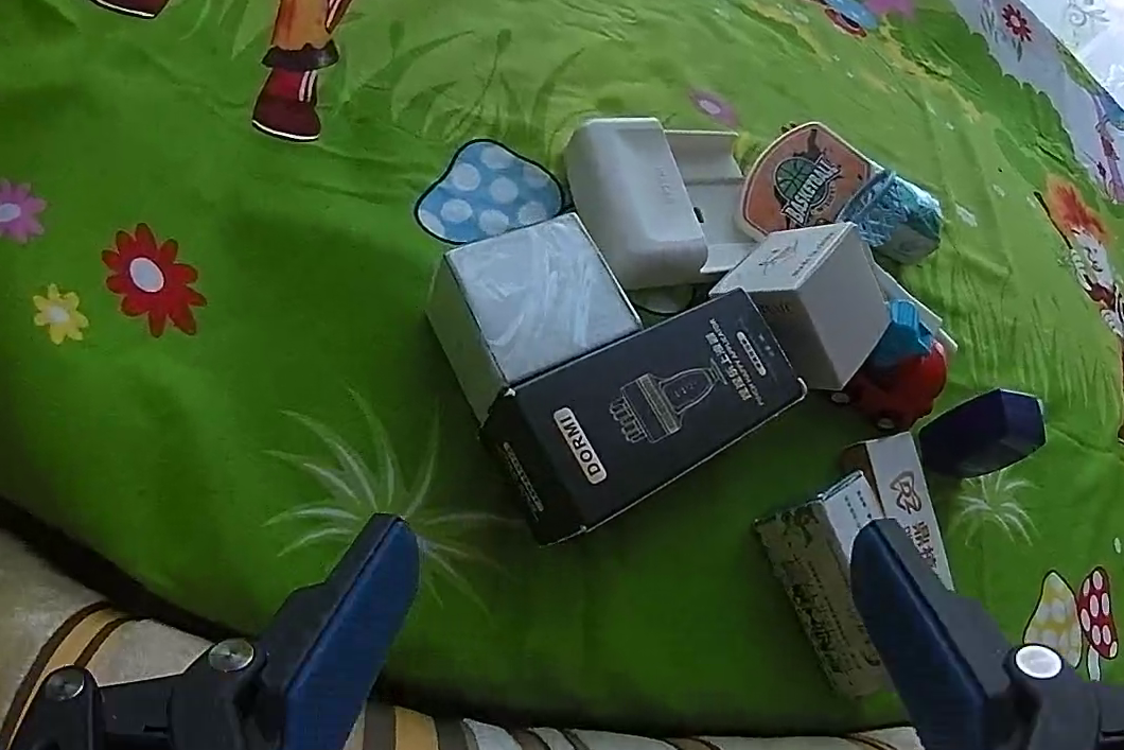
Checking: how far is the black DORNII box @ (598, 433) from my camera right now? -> around 0.16 m
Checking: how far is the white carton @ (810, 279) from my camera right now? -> around 0.20 m
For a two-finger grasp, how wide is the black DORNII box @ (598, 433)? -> around 0.04 m
